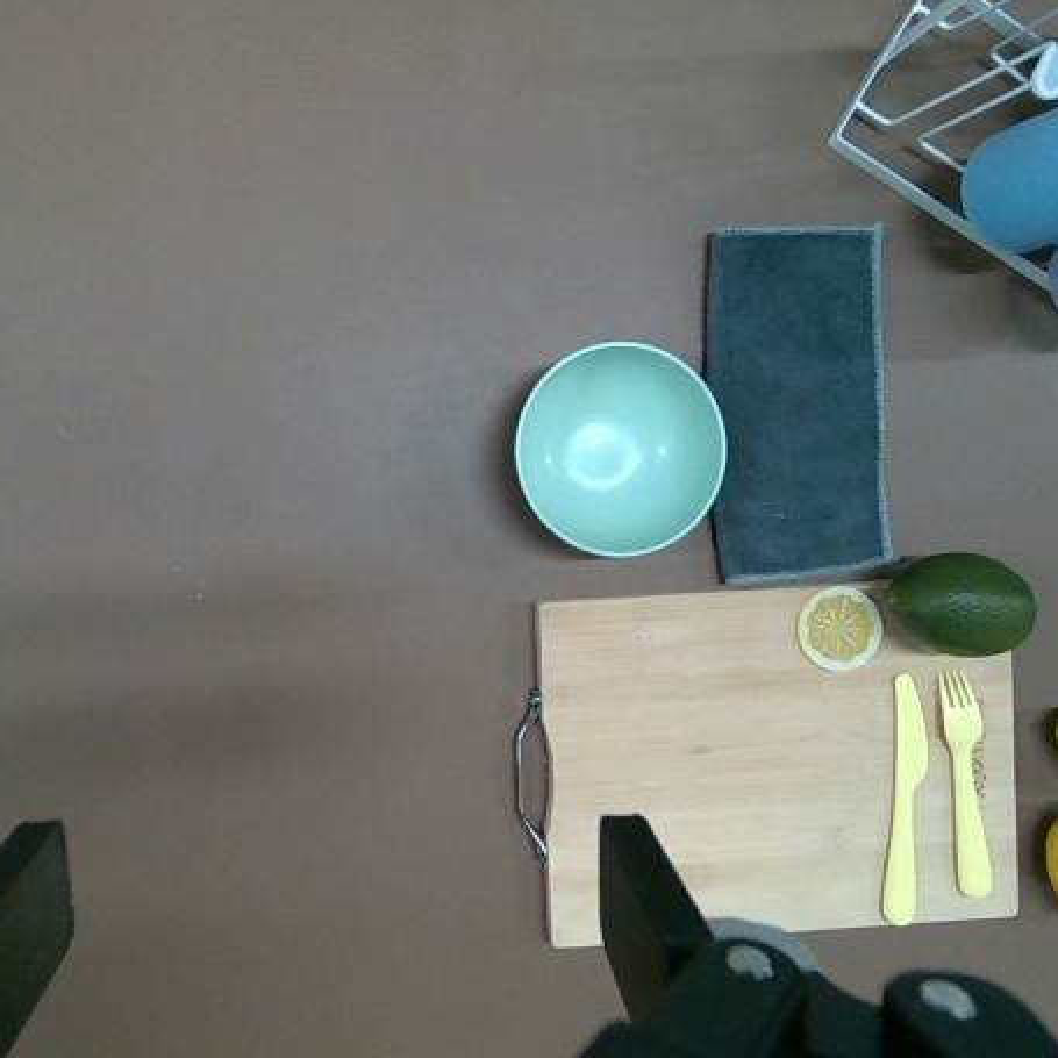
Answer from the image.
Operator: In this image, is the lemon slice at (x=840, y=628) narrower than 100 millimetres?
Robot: Yes.
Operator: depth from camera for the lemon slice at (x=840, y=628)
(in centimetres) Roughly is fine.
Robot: 61 centimetres.
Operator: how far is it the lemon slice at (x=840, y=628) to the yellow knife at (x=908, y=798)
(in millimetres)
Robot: 128 millimetres.
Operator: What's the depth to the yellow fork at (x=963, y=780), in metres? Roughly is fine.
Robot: 0.61 metres.
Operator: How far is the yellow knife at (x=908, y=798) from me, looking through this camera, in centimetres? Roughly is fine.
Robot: 61 centimetres.
